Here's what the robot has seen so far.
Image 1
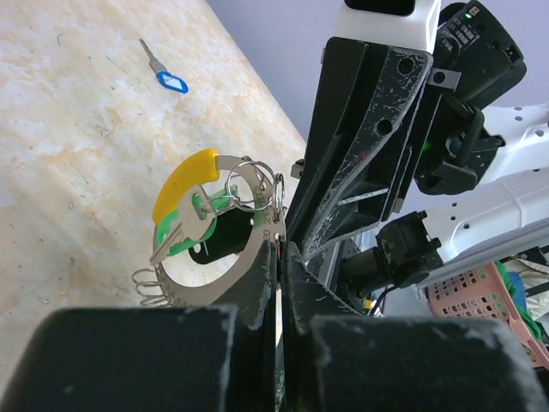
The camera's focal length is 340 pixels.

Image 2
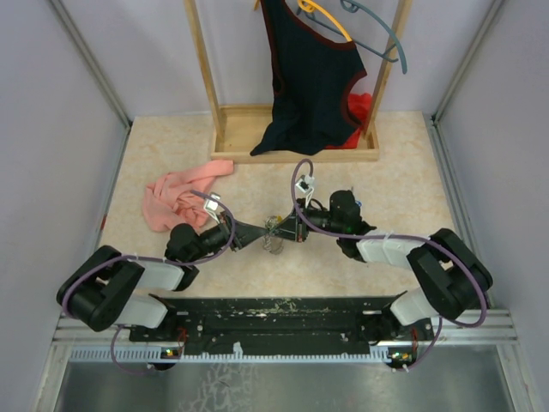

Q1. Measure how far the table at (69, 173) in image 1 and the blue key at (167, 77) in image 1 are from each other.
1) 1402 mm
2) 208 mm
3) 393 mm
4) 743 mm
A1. 2

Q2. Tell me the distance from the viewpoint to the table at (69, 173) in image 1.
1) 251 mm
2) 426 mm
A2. 1

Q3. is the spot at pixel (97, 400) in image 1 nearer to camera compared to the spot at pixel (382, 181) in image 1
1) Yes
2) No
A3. 1

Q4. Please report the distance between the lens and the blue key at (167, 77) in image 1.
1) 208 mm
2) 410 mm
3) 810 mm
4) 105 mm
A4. 2

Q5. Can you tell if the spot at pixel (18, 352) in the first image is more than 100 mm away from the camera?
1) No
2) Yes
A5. 2

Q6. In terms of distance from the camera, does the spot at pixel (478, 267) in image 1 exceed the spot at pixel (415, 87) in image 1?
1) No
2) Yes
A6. 2

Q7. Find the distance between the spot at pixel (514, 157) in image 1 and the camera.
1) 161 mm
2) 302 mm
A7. 2

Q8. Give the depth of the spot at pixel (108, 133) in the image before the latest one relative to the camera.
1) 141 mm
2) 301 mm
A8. 2

